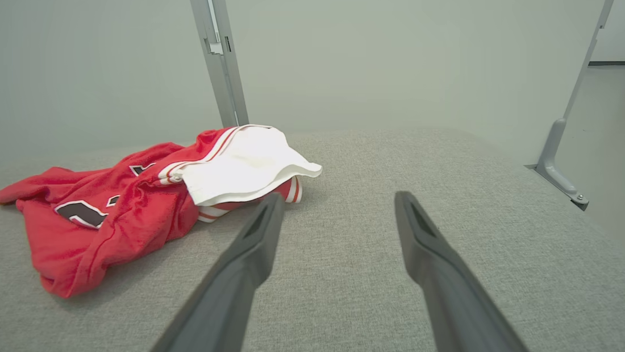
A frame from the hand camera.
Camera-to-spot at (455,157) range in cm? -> Approximately 39 cm.
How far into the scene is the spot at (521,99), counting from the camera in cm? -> Approximately 79 cm.
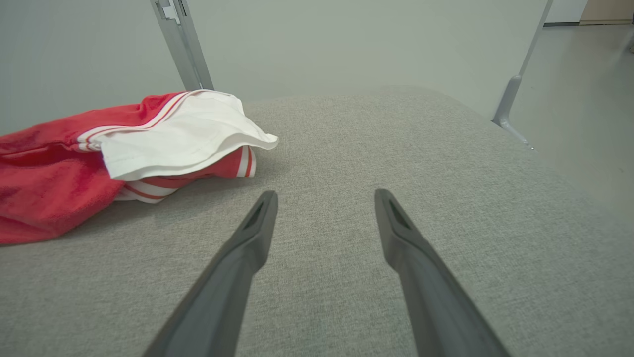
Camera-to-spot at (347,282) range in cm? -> Approximately 16 cm.
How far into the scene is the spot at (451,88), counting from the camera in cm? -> Approximately 79 cm.
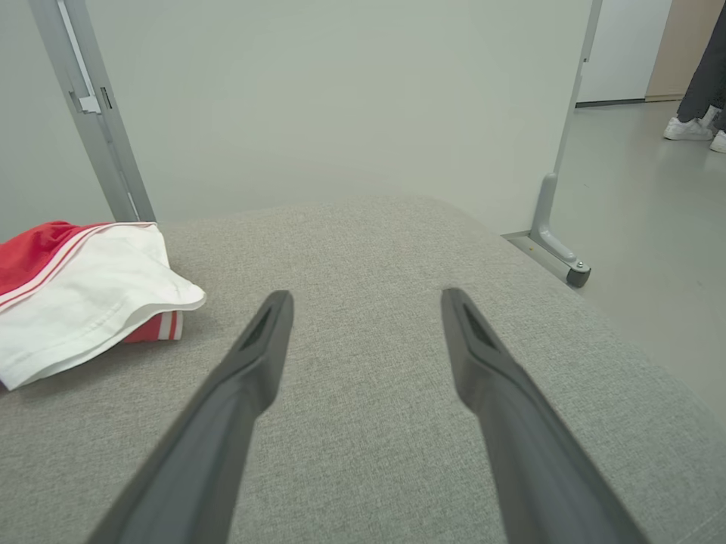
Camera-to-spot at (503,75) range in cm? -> Approximately 82 cm.
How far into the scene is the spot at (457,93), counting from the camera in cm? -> Approximately 81 cm.
